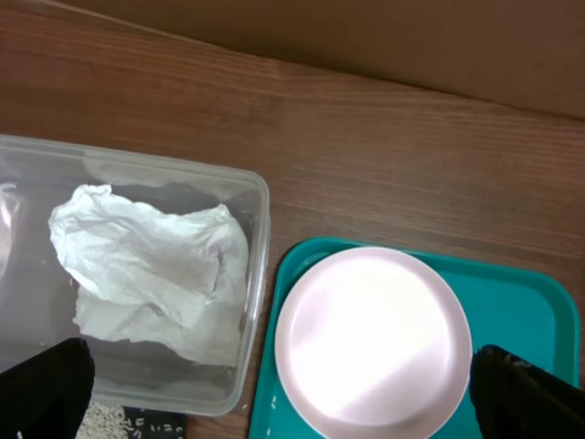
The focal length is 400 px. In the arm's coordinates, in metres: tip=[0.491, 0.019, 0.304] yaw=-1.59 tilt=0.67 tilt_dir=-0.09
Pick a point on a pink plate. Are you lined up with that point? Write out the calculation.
Pink plate: pixel (373, 345)
Where the gripper would land if lowered vertically: (264, 319)
Offset right in the picture ~ 0.108 m
Offset up in the picture ~ -0.024 m
Picture right, in the arm's axes = (cos(yaw), sin(yaw)) = (cos(-1.59), sin(-1.59)) = (-0.019, -1.000)
Picture up, in the arm's axes = (-sin(yaw), cos(yaw)) = (1.000, -0.019)
Move = offset right * picture right + offset up * picture up = 0.108 * (-0.019, -1.000) + (-0.024) * (1.000, -0.019) = (-0.026, -0.108) m
Target = tip + move = (0.491, 0.019) + (-0.026, -0.108) = (0.465, -0.089) m
Distance to move = sqrt((-0.026)**2 + (-0.108)**2) = 0.111 m
Lined up (within 0.02 m)? 0.111 >= 0.02, so no
